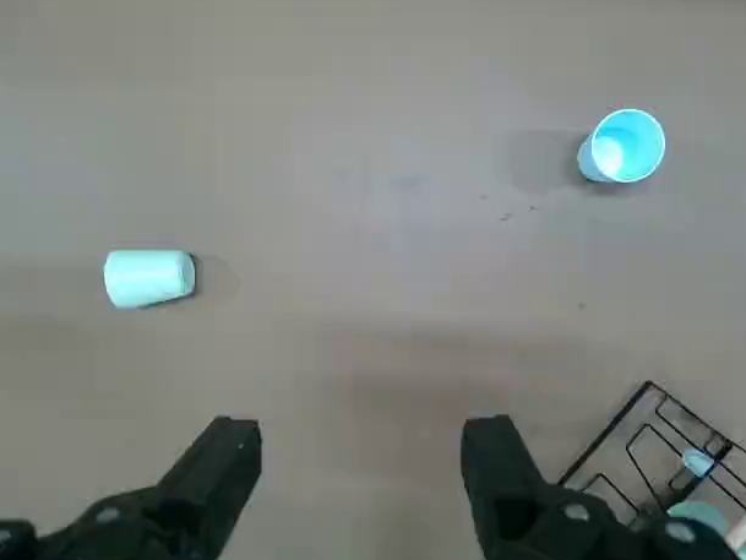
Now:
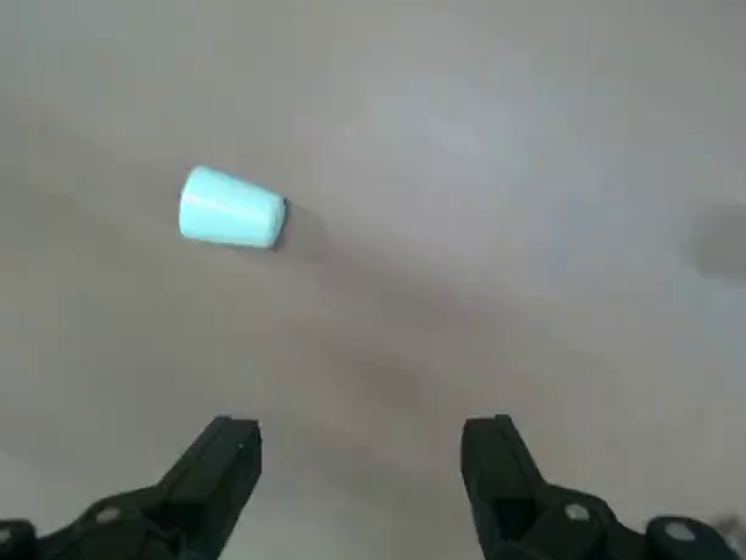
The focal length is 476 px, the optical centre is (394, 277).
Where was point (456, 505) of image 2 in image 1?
[418, 455]
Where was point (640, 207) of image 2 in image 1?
[458, 160]
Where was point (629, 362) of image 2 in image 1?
[503, 282]
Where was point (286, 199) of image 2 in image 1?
[190, 254]
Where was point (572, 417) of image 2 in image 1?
[479, 344]
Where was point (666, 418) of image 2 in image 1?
[554, 316]
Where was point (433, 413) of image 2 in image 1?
[368, 383]
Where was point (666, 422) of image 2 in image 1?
[555, 319]
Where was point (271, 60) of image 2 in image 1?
[146, 156]
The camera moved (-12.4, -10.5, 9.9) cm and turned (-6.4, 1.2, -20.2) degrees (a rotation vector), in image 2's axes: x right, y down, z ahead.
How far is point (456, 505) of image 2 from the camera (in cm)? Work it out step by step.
Match in image 1: (418, 455)
Lens distortion: small
Without the rotation = (418, 455) rotated by (6.4, -1.2, 20.2) degrees = (356, 393)
Shift in y = 393 - 505 = -112 px
Pixels from centre = 393 - 277 = 116 px
Depth = (focal length × move down - pixels from centre × move ahead) / shift = (476 × (-10.5) - 116 × 9.9) / (-112) = (-4998 - 1148.4) / (-112) = -6146.4 / (-112) = 54.9 cm
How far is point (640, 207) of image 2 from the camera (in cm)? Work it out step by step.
Match in image 1: (458, 160)
Lens distortion: small
Without the rotation = (458, 160) rotated by (6.4, -1.2, 20.2) degrees = (497, 132)
Shift in x = 497 - 640 = -143 px
Pixels from centre = 497 - 394 = 103 px
Depth = (focal length × move right - pixels from centre × move ahead) / shift = (476 × (-12.4) - 103 × 9.9) / (-143) = (-5902.4 - 1019.7) / (-143) = -6922.1 / (-143) = 48.4 cm
